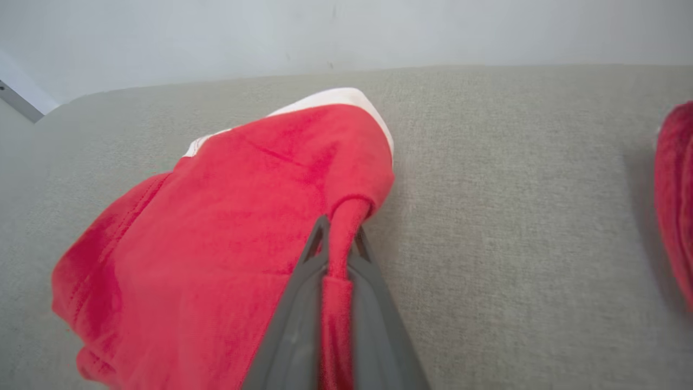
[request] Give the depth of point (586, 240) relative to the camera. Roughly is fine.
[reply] approx. 129 millimetres
